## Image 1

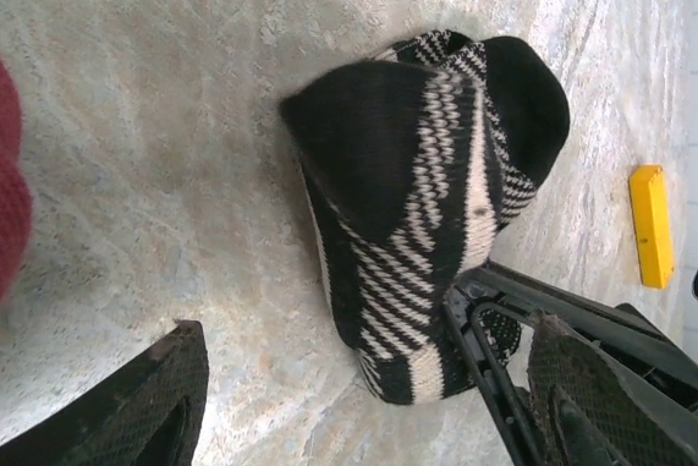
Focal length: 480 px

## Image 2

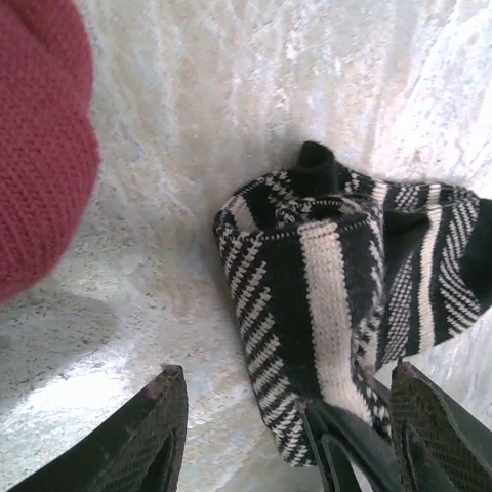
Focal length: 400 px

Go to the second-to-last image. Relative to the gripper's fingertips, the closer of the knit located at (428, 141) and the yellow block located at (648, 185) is the knit.
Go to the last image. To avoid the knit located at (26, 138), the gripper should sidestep right.
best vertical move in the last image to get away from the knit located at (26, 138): down
